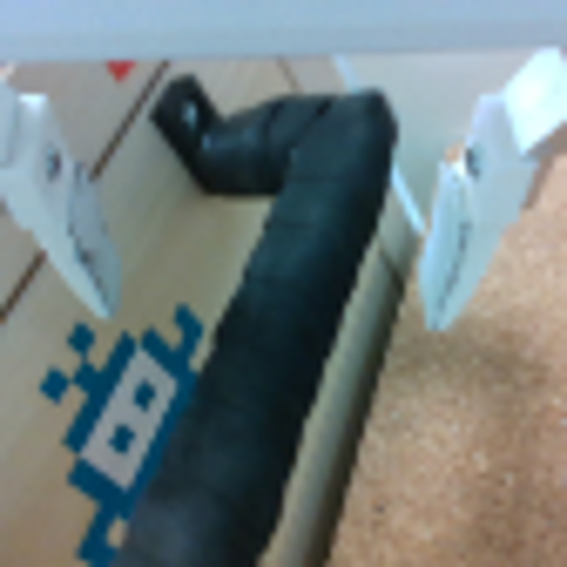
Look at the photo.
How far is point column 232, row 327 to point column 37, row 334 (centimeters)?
Somewhere around 6.4 cm.

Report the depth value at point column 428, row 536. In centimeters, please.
I'd estimate 27.6 cm.

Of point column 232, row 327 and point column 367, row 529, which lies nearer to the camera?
The closer one is point column 232, row 327.

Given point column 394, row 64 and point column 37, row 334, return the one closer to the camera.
Point column 37, row 334 is nearer.

